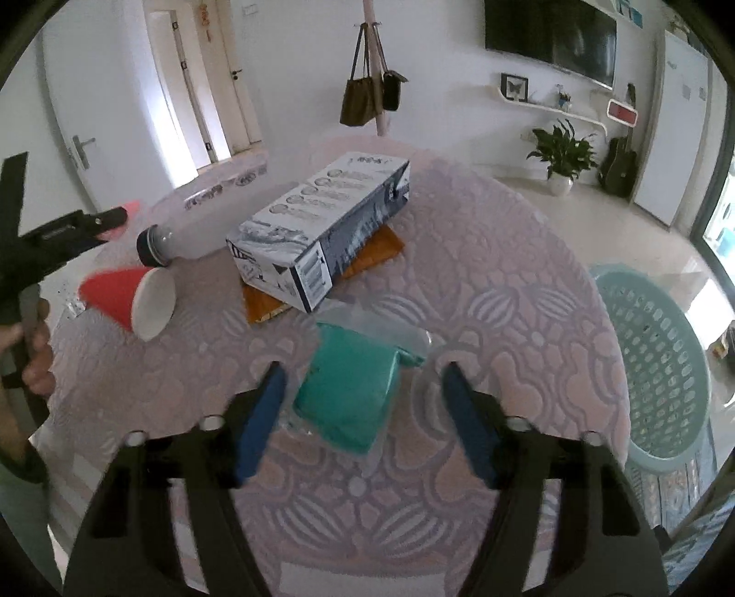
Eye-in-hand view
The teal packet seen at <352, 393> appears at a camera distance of 10.3 cm.
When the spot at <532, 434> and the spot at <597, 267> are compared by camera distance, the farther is the spot at <597, 267>.
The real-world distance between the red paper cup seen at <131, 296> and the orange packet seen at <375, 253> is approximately 17.3 cm.
